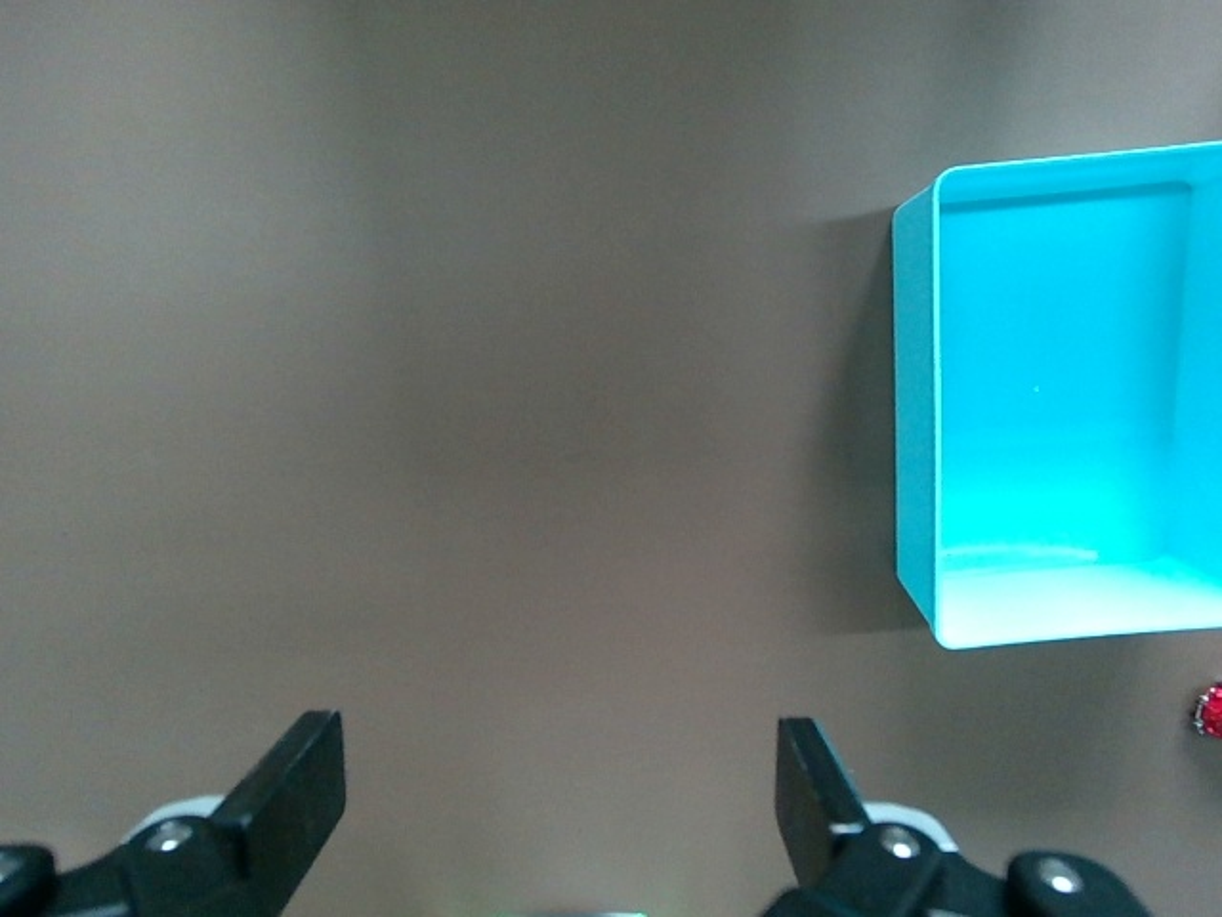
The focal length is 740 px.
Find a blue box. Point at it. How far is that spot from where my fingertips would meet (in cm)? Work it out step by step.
Where the fingertips would meet: at (567, 731), depth ≈ 16.4 cm
Blue box: at (1058, 281), depth ≈ 55.8 cm
Forward = object depth - fingertip depth = 55.8 - 16.4 = 39.4 cm
Right of the fingertips ≈ 34.8 cm
Down from the fingertips ≈ -19.8 cm
Total distance = sqrt(forward^2 + right^2 + down^2) = sqrt(39.4^2 + 34.8^2 + (-19.8)^2) = 56.2 cm
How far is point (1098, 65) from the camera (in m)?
0.529
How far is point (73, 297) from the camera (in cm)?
56.4
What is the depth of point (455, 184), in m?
0.546
